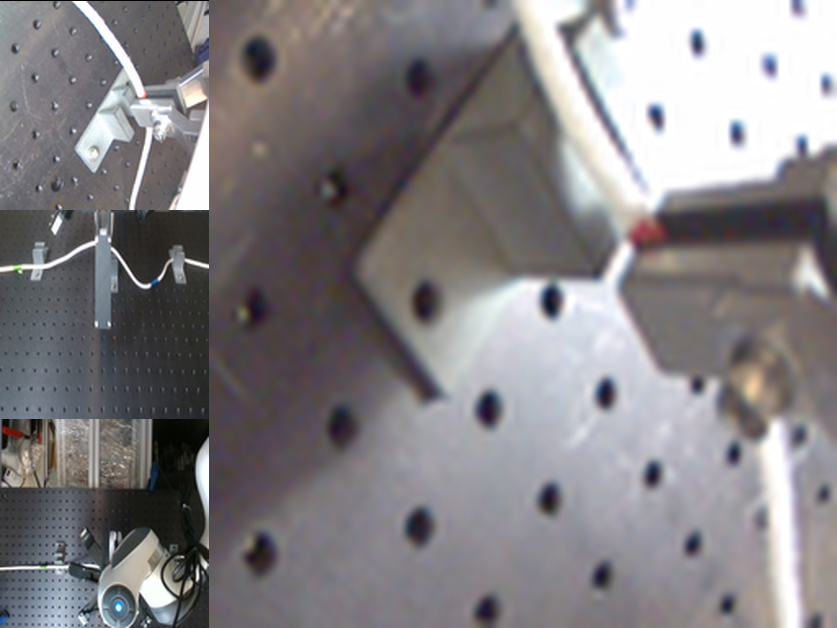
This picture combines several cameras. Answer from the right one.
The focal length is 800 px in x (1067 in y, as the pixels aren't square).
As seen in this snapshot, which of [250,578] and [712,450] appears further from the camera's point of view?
[712,450]

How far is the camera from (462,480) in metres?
0.17

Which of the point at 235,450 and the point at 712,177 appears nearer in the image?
the point at 235,450

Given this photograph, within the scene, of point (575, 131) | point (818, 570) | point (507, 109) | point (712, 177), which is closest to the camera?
point (575, 131)

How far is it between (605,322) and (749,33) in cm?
8.6

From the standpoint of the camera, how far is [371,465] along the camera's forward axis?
0.509ft

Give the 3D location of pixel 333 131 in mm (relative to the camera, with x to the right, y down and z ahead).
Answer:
(-36, -26, 148)

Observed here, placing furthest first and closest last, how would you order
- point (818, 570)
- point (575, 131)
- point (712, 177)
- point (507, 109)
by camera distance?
point (818, 570), point (712, 177), point (507, 109), point (575, 131)

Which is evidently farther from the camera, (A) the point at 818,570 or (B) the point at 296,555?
(A) the point at 818,570

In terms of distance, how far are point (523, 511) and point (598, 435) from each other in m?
0.03

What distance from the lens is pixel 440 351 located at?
160mm

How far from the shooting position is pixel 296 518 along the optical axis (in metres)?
0.15

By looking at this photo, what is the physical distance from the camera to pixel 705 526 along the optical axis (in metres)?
0.22

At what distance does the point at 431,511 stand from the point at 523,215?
50 mm

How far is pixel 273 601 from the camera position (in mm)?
143

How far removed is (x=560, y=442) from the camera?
18.5 cm

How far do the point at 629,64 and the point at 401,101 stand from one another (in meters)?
0.06

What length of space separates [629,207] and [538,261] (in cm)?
3.1

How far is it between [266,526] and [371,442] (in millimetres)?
25

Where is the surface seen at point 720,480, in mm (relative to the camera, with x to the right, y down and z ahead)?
(56, 36, 221)

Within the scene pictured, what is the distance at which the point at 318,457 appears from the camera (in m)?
0.15

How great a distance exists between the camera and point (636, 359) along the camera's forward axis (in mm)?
199

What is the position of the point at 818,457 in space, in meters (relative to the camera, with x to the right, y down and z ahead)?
(0.100, 0.037, 0.255)
